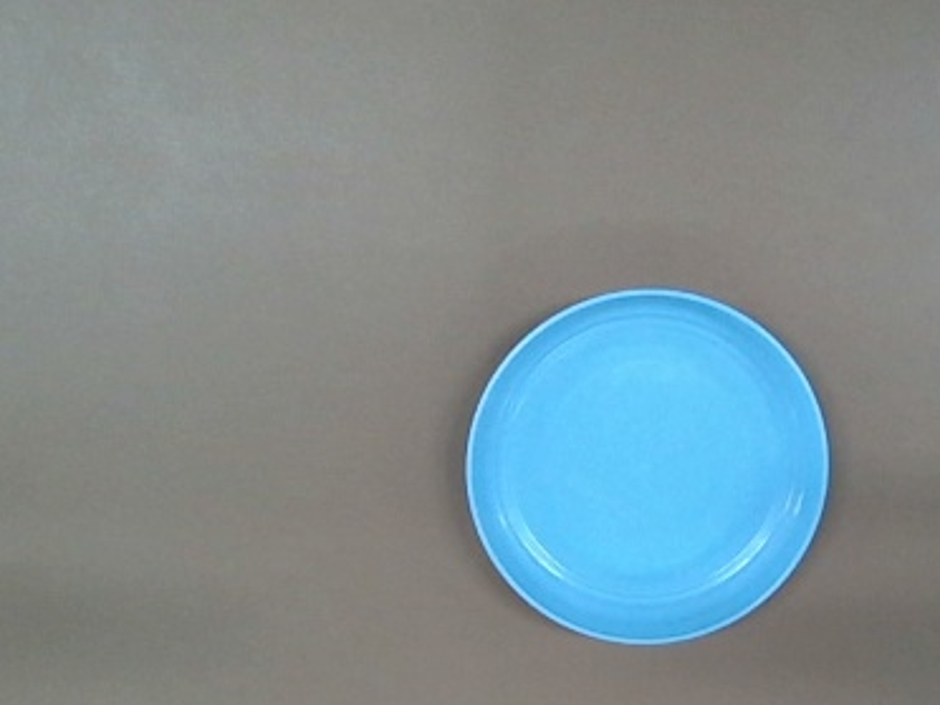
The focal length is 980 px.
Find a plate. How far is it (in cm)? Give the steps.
Position in the image: (645, 435)
Opposite edges: (468, 466), (827, 466)
Apparent span = 827 - 468 = 359 px
Physical span ≈ 19.5 cm
Depth = focal length · physical span / apparent span = 980 · 19.5 / 359 = 53.2 cm
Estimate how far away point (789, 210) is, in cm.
52.7
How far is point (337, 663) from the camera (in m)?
0.574
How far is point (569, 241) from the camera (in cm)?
52.7
